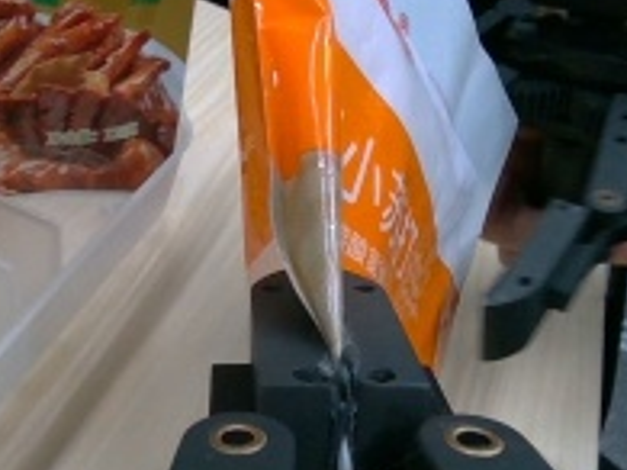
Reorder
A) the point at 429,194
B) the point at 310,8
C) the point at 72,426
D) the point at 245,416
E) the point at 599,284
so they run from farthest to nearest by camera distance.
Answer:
the point at 599,284, the point at 72,426, the point at 429,194, the point at 310,8, the point at 245,416

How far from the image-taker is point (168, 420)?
261 mm

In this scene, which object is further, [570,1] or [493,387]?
[493,387]

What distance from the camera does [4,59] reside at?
11.01 inches

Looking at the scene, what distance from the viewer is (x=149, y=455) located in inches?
9.76

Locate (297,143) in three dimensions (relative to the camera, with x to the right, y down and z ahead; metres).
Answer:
(-0.002, -0.012, 0.097)

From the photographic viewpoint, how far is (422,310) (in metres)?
0.177

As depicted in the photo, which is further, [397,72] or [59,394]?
[59,394]

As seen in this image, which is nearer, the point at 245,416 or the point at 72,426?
the point at 245,416

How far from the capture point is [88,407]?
255 mm

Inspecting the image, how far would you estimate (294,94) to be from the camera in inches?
3.82

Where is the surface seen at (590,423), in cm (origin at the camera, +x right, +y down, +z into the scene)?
(12.6, 8.6, 32.6)

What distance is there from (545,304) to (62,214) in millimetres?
234

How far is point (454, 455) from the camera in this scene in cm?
6.9

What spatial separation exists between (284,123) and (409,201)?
67 millimetres

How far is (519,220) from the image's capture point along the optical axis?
28.0 centimetres

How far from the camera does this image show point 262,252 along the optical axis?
0.113 m

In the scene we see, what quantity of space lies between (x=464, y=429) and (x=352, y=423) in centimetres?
1.4

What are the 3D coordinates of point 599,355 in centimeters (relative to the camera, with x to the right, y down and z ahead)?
(14.4, 6.2, 36.4)

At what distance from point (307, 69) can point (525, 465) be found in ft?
0.189

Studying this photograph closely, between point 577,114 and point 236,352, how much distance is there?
16.0 cm

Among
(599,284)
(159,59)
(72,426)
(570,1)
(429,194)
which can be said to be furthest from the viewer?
(599,284)

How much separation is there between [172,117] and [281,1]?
242 millimetres
